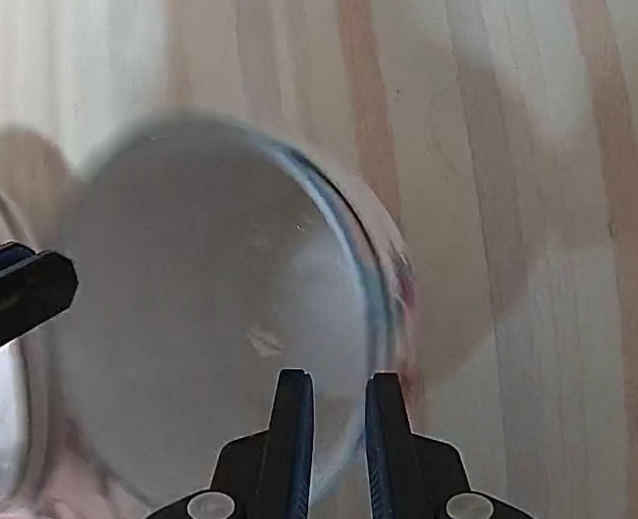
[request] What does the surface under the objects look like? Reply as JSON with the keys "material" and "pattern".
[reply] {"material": "wood or wood-look", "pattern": "stripes in light tan, grey and reddish brown"}
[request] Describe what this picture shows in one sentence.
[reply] A black two-fingered gripper is over the edge of a round, pale container with blue and pink colouring near its rim, with part of another round object and another dark gripper-like tip at the left.
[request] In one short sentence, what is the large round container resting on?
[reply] It is resting on a striped, wood-look surface.
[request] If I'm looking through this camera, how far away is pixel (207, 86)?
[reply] approx. 242 mm
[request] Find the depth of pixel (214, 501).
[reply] approx. 77 mm
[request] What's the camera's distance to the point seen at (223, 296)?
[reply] approx. 183 mm
